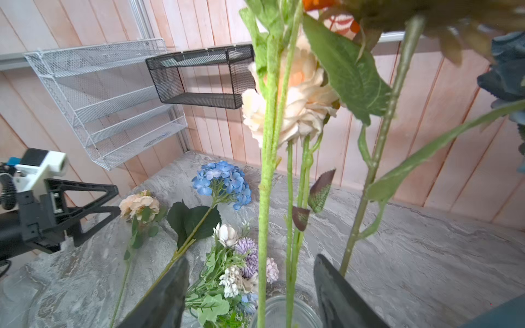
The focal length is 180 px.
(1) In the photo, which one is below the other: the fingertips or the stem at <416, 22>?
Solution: the fingertips
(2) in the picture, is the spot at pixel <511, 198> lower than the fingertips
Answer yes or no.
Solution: no
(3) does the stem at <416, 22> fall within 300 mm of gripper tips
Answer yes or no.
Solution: yes
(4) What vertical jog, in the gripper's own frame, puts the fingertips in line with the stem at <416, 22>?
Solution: 104 mm up
